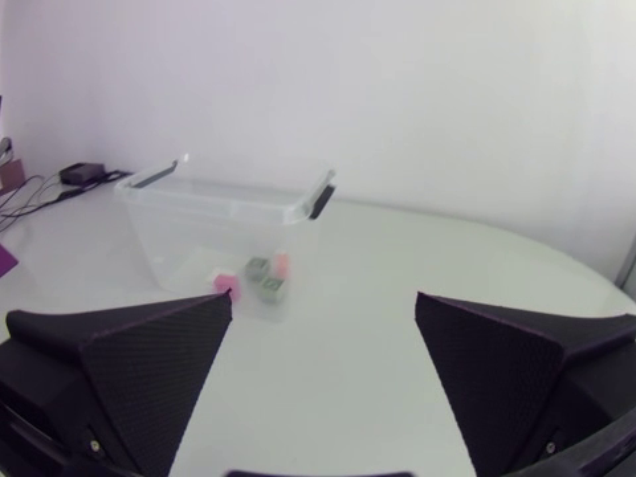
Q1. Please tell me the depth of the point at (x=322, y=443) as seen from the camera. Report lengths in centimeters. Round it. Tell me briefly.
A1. In camera coordinates, the point at (x=322, y=443) has a depth of 25 cm.

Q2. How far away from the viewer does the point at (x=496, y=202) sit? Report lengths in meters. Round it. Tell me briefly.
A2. The z-distance from the camera to the point at (x=496, y=202) is 0.65 m.

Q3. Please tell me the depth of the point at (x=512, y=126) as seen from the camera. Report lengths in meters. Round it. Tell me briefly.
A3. From the lens, the point at (x=512, y=126) is about 0.55 m away.

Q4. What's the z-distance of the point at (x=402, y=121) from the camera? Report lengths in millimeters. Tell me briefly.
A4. The point at (x=402, y=121) has a depth from the camera of 628 mm.

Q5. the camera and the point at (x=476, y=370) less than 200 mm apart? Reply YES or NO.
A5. YES.

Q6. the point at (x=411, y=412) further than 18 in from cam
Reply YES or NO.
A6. NO.

